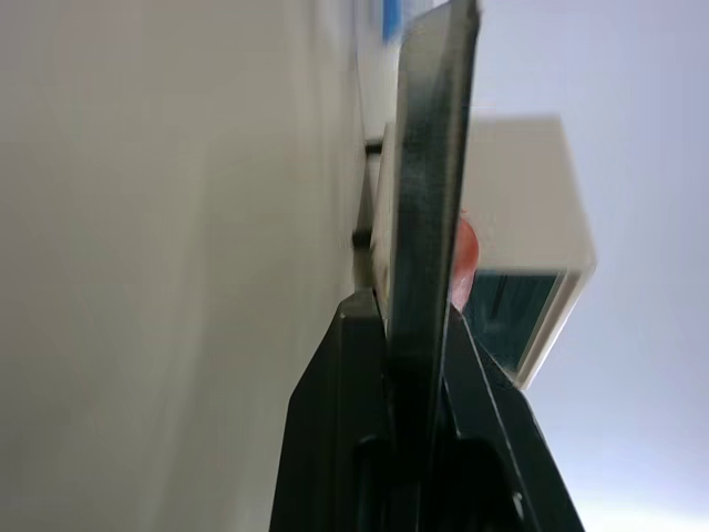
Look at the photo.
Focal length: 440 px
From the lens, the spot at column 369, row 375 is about 6.4 cm away.
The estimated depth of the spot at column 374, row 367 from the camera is 6.5 cm.
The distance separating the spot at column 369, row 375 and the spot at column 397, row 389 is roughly 0.5 cm.
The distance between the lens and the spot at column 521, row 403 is 6.2 cm.
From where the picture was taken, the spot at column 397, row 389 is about 6.2 cm away.
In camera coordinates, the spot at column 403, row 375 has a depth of 6.2 cm.
